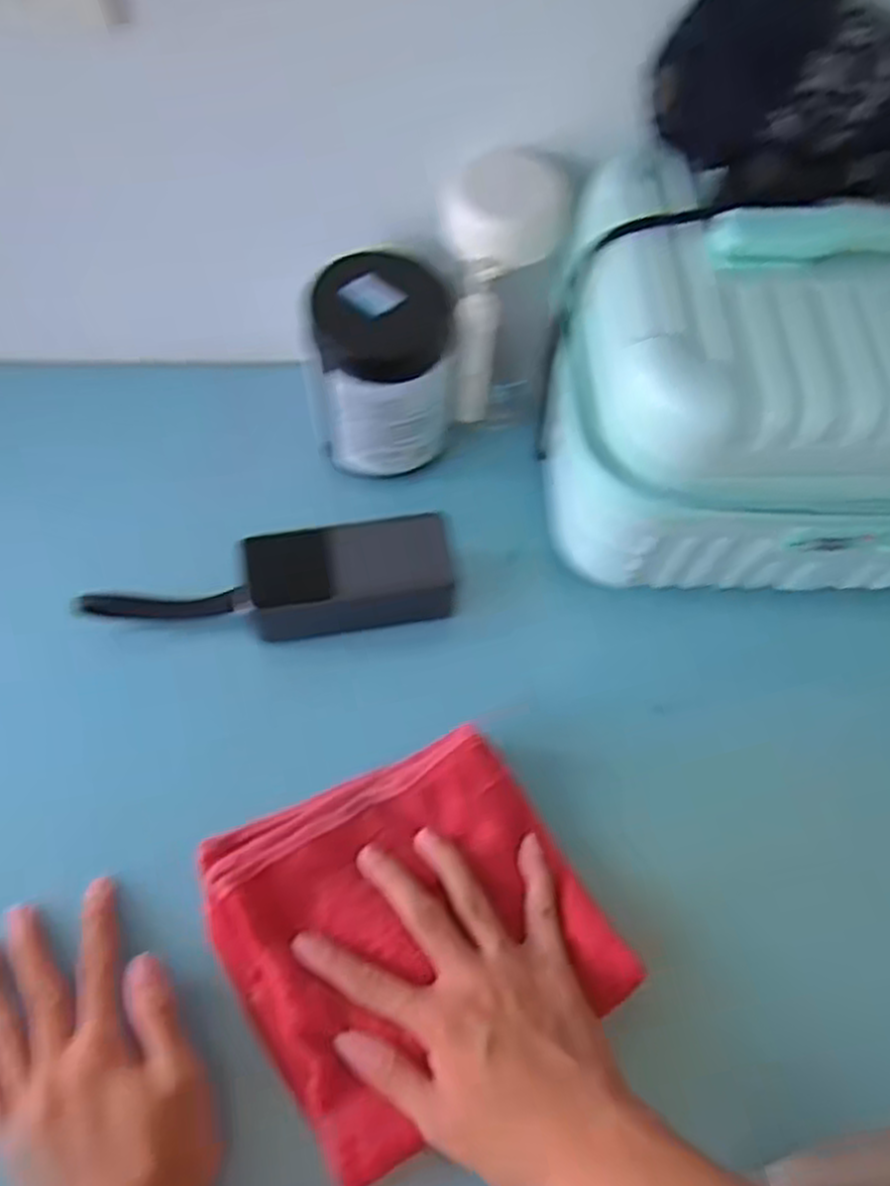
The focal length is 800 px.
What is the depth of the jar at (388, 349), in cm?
52.7
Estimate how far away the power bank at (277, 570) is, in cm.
49.3
